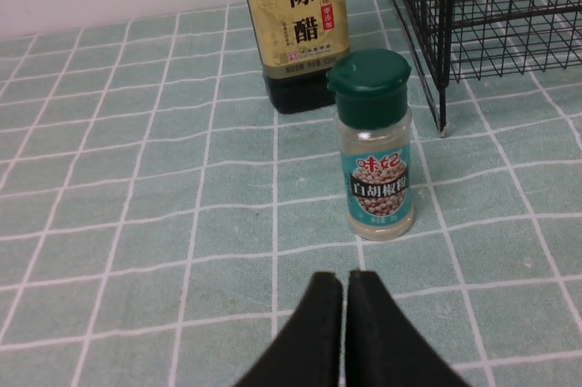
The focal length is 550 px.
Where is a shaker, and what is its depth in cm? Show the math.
Position in the image: (374, 145)
Opposite edges: (340, 145), (409, 143)
Size in the image = √((409 − 340)² + (145 − 143)²) = 69 px
Physical size ≈ 3.4 cm
Depth = focal length × physical size / size in the image = 550 × 3.4 / 69 = 27.1 cm
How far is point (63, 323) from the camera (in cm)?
28.4
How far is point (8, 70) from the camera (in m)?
0.491
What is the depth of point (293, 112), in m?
0.403
